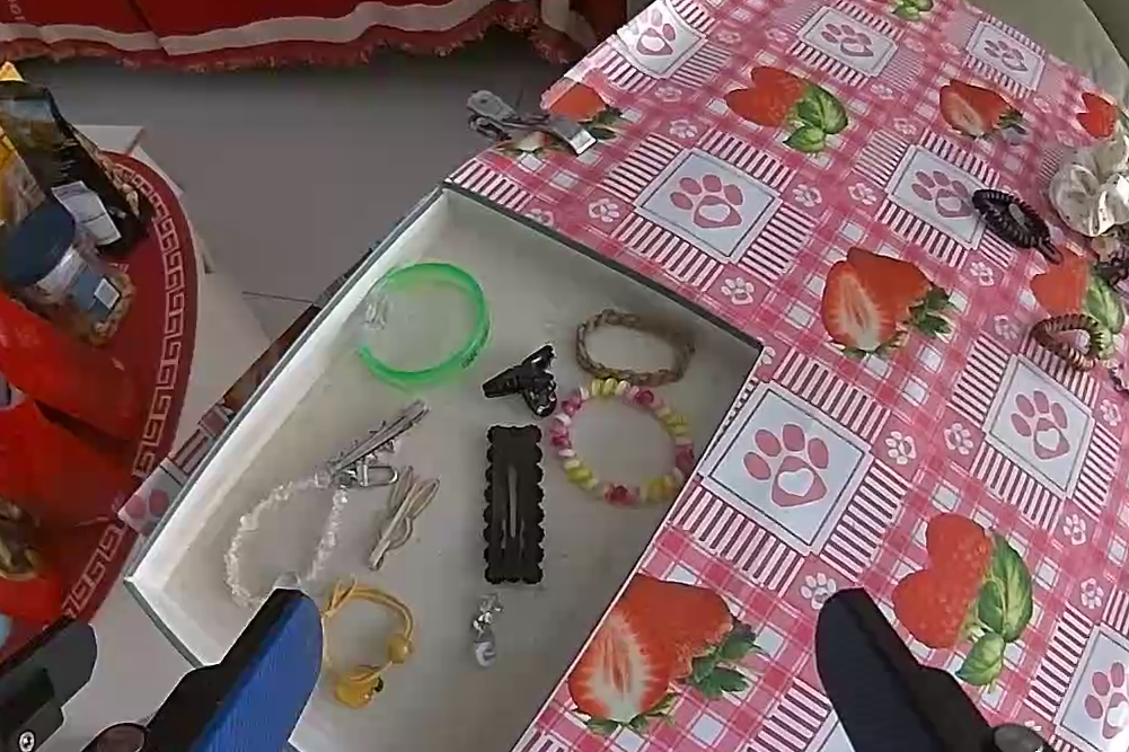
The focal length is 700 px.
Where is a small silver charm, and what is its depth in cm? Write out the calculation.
Position in the image: (486, 602)
Endpoints: (480, 666), (488, 594)
Size in pixels = √((488 - 480)² + (666 - 594)²) = 72 px
Physical size ≈ 3.5 cm
Depth = focal length × physical size / size in pixels = 700 × 3.5 / 72 = 34.0 cm
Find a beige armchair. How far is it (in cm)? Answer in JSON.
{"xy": [1094, 12], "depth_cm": 70.5}
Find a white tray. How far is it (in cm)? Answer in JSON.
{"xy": [443, 725], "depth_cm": 30.3}
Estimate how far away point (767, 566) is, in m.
0.334
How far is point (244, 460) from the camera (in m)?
0.353
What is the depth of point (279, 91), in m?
1.214
